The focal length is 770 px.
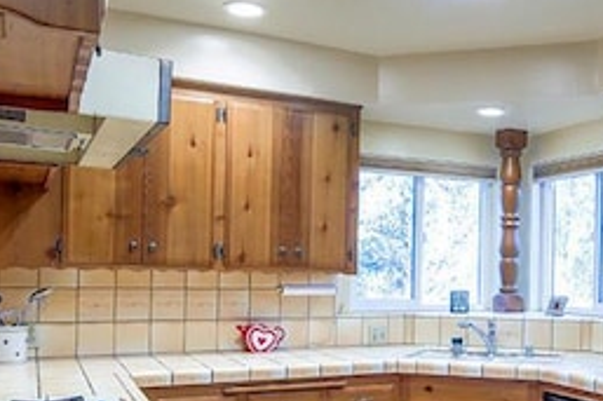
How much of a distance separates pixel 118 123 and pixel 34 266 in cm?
163

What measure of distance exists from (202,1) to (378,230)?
5.28 ft

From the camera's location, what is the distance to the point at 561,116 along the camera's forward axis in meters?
3.98

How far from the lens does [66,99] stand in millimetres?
1380

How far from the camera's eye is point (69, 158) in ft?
8.99

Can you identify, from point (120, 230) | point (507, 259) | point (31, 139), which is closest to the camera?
point (31, 139)

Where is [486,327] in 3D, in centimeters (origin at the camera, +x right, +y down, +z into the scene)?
(98, 67, 395)

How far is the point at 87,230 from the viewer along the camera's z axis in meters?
3.51

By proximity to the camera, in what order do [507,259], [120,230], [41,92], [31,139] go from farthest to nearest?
[507,259]
[120,230]
[31,139]
[41,92]

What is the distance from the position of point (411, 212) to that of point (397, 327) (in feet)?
2.30

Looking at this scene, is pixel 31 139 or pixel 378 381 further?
pixel 378 381

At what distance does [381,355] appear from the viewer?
12.2ft

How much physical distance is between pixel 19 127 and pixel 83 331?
166 centimetres

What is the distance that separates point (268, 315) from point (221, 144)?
0.90m

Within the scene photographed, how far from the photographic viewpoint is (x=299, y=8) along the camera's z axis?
133 inches

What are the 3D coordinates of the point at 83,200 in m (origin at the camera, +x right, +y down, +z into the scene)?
(-0.89, 0.01, 3.51)

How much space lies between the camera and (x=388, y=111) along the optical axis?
4144 mm

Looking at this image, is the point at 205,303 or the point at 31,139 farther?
the point at 205,303

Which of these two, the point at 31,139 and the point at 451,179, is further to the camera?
the point at 451,179

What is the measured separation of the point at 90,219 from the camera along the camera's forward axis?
3514 millimetres

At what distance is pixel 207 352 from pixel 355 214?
98 centimetres

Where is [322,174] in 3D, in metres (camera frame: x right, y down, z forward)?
(0.12, -0.12, 3.86)

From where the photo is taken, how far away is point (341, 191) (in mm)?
3893
